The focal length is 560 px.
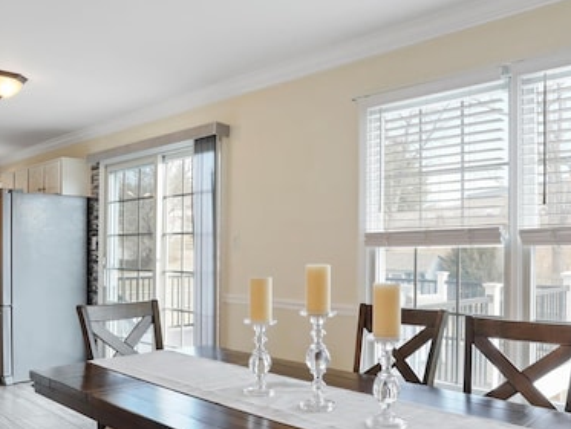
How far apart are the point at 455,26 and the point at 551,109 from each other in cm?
67

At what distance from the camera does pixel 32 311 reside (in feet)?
17.0

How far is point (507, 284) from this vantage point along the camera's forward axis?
2.70m

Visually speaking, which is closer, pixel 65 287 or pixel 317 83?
pixel 317 83

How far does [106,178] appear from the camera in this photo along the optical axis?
218 inches

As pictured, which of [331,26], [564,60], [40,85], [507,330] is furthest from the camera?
[40,85]

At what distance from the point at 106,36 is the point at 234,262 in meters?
1.71

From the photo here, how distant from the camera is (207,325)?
4095mm

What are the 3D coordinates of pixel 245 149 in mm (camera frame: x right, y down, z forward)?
(-285, -456, 3989)

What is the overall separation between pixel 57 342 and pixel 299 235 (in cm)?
312

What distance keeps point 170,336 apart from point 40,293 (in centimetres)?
150

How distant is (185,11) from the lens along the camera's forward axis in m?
2.93

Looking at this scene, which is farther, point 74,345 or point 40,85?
point 74,345

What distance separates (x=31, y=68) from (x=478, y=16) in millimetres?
2814

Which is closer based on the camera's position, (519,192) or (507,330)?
(507,330)

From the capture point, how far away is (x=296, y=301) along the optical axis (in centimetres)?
355

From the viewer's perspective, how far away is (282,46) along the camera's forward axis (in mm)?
3409

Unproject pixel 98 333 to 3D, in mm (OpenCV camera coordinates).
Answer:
(-861, 548, 2529)

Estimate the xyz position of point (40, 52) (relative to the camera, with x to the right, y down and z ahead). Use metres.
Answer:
(-1.52, -1.00, 3.48)

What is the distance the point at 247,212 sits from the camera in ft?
13.0

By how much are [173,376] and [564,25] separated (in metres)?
2.25

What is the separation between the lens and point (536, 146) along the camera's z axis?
2.64 metres

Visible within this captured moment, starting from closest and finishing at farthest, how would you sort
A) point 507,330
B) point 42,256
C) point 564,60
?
point 507,330
point 564,60
point 42,256
